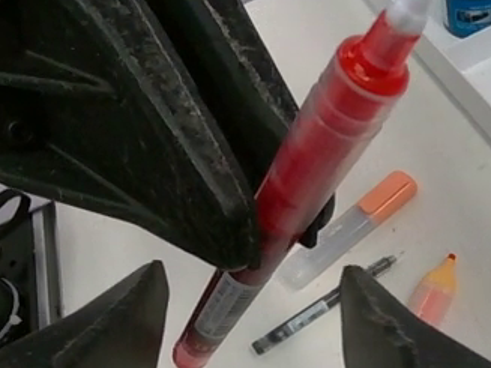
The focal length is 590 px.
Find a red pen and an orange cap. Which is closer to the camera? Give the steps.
Red pen: pixel (344, 111), depth ≈ 7.2 cm
Orange cap: pixel (398, 187), depth ≈ 42.6 cm
Depths: 7.2 < 42.6
Closer: red pen
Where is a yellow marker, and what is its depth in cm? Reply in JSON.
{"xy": [431, 299], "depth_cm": 37.5}
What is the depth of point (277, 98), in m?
0.101
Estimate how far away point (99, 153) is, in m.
0.118
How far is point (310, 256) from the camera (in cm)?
41.9
